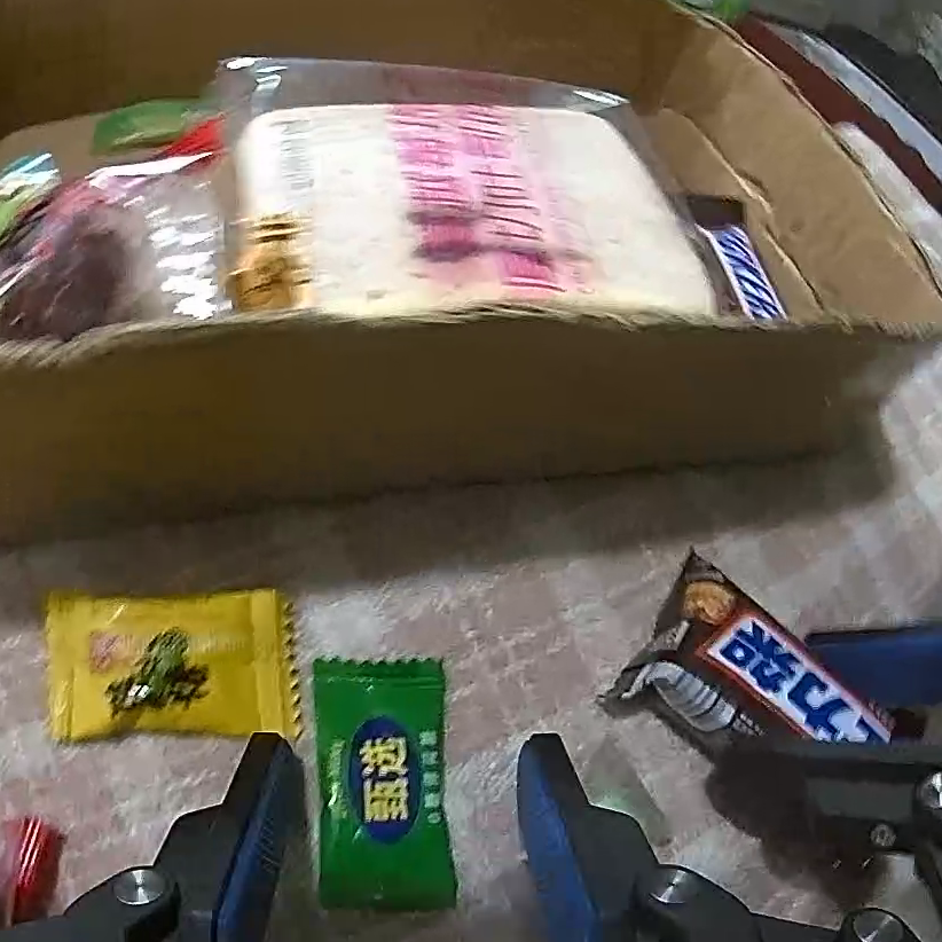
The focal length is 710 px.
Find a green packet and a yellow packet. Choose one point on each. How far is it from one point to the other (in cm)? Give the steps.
Green packet: pixel (384, 847), depth: about 11.8 cm
Yellow packet: pixel (205, 666), depth: about 12.3 cm
Gap across the image: about 4.5 cm
Depth gap = 12.3 - 11.8 = 0.5 cm
Straight-line distance = sqrt(gap across the image^2 + depth gap^2) = sqrt(4.5^2 + 0.5^2) = 4.5 cm
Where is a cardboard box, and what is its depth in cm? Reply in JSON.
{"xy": [148, 417], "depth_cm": 9.9}
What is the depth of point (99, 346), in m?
0.080
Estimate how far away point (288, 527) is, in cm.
14.4
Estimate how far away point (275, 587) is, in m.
0.138
